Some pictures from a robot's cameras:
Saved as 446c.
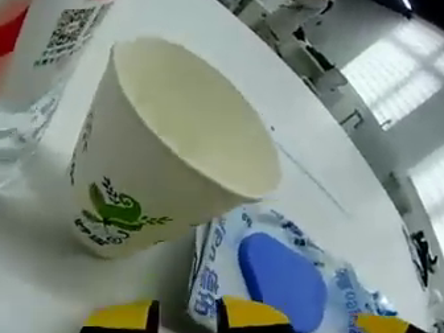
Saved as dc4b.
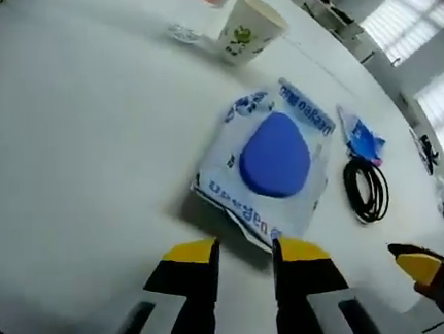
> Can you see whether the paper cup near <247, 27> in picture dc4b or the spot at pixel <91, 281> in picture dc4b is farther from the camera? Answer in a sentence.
Comparing the paper cup near <247, 27> in picture dc4b with the spot at pixel <91, 281> in picture dc4b, the object at greater depth is the paper cup near <247, 27> in picture dc4b.
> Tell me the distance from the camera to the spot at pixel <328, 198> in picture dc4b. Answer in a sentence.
The distance between the lens and the spot at pixel <328, 198> in picture dc4b is 246 mm.
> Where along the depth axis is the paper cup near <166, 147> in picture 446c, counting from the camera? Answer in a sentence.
The camera is separated from the paper cup near <166, 147> in picture 446c by 66 mm.
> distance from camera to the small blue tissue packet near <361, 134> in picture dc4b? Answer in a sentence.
Seen from the camera, the small blue tissue packet near <361, 134> in picture dc4b lies at a depth of 367 mm.
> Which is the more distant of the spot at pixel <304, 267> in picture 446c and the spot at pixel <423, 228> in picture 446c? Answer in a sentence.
When the spot at pixel <304, 267> in picture 446c and the spot at pixel <423, 228> in picture 446c are compared by camera distance, the farther is the spot at pixel <423, 228> in picture 446c.
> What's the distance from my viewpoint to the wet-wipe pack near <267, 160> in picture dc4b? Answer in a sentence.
The estimated depth of the wet-wipe pack near <267, 160> in picture dc4b from the camera is 202 mm.
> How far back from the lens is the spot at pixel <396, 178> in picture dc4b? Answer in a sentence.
The spot at pixel <396, 178> in picture dc4b lies at roughly 435 mm from the camera.
